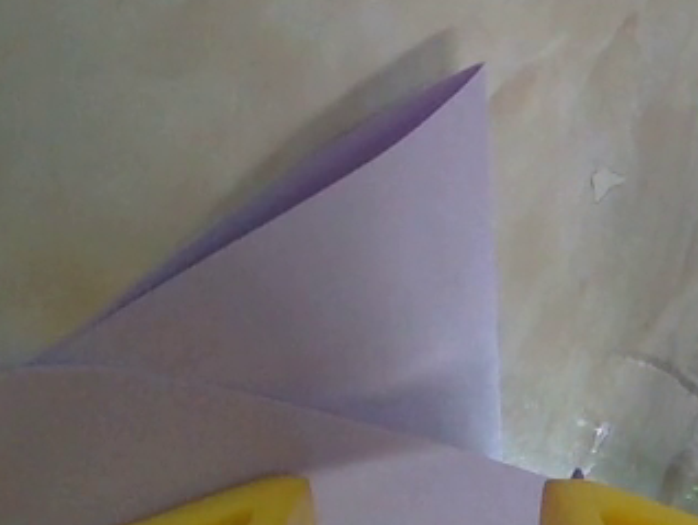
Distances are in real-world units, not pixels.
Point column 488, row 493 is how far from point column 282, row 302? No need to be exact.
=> About 7 cm.
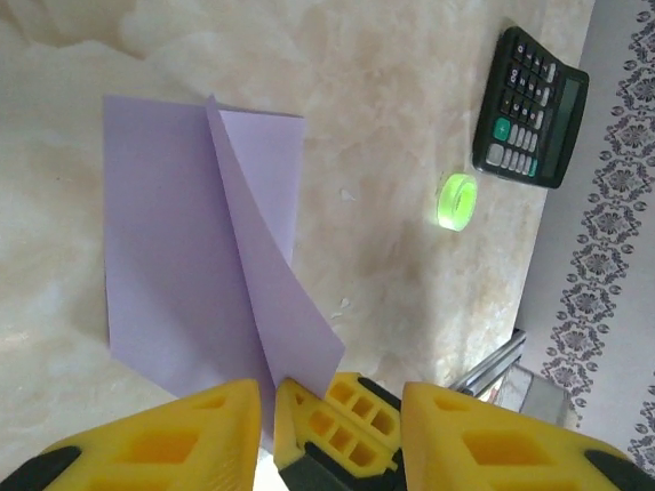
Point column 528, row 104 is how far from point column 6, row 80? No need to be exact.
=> About 39 cm.
